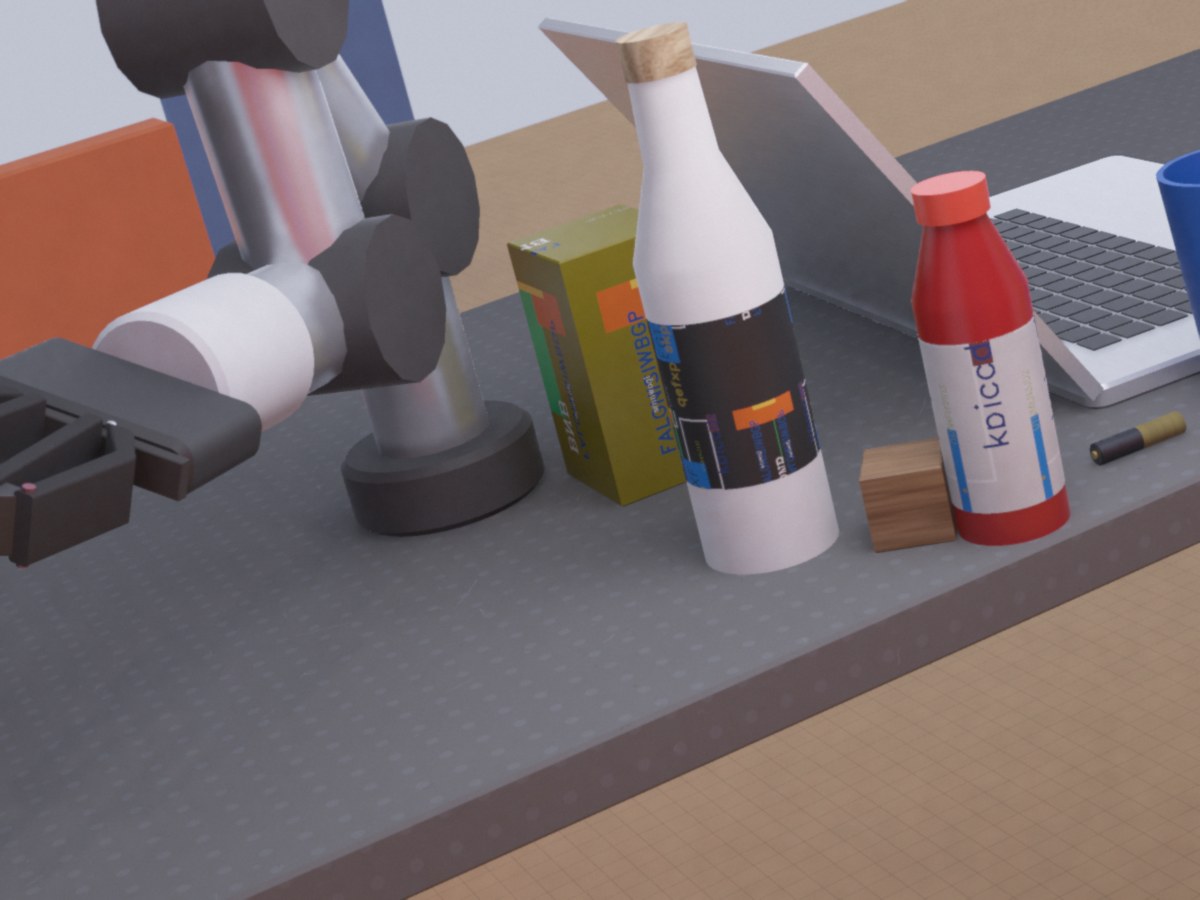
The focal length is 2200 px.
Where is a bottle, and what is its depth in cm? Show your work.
Pixel: (721, 327)
Edges: (649, 27), (779, 569)
Size in pixels = √((779 - 649)² + (569 - 27)²) = 557 px
Actual size ≈ 23.5 cm
Depth = focal length × actual size / size in pixels = 2200 × 23.5 / 557 = 92.8 cm
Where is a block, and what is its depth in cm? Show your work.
Pixel: (907, 496)
Edges: (896, 444), (916, 546)
Size in pixels = √((916 - 896)² + (546 - 444)²) = 104 px
Actual size ≈ 4.6 cm
Depth = focal length × actual size / size in pixels = 2200 × 4.6 / 104 = 97.3 cm
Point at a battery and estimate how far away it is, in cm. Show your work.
Pixel: (1137, 438)
Edges: (1091, 456), (1184, 419)
Size in pixels = √((1184 - 1091)² + (456 - 419)²) = 100 px
Actual size ≈ 4.6 cm
Depth = focal length × actual size / size in pixels = 2200 × 4.6 / 100 = 101.2 cm
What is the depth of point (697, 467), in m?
0.936
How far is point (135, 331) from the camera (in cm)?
88.1
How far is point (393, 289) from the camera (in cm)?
98.4
